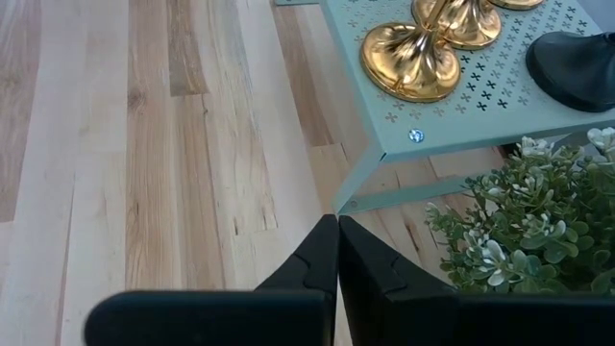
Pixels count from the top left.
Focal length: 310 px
<question>What's the depth to the spot at (467, 64)? (in meters) No need to be exact. Answer in a sentence.</question>
<answer>From the viewpoint of this photo, the spot at (467, 64) is 0.21 meters away.</answer>
<question>The spot at (535, 106) is it farther from camera than the spot at (430, 164)? (Y/N)</question>
<answer>N</answer>
<question>From where this photo was taken, how far away is the spot at (88, 168)? (in meters) No need to be exact. Answer in a sentence.</question>
<answer>The distance from the camera to the spot at (88, 168) is 0.29 meters.</answer>
<question>Looking at this photo, is the spot at (114, 272) farther from the camera than the spot at (115, 145)? (Y/N)</question>
<answer>N</answer>
<question>Give me the range from the camera to the spot at (110, 227). (in meters) No need to be exact. Answer in a sentence.</question>
<answer>The image puts the spot at (110, 227) at a depth of 0.27 meters.</answer>
<question>Length of the straight line joining the spot at (114, 272) and the spot at (467, 64)? (in meters) No need to be exact. Answer in a sentence.</question>
<answer>distance from the spot at (114, 272) to the spot at (467, 64) is roughly 0.31 meters</answer>
